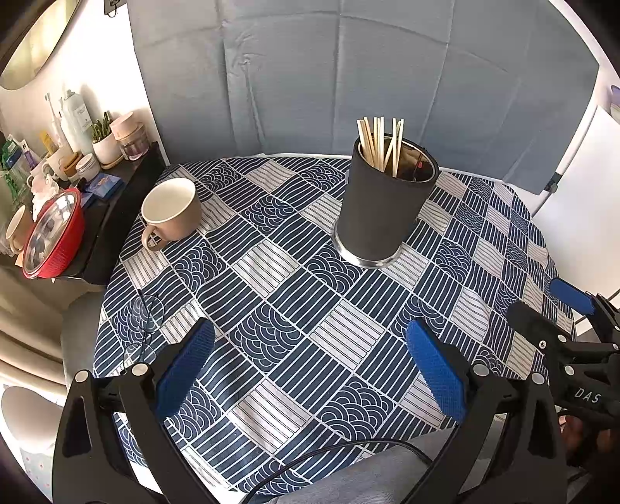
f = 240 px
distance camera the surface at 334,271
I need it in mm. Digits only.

343

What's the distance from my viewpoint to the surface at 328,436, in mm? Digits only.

217

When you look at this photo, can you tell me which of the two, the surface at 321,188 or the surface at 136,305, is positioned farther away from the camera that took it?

surface at 321,188

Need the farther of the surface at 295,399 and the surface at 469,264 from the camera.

surface at 469,264

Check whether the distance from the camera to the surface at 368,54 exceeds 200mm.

Yep.

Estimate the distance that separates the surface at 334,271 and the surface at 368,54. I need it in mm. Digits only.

375

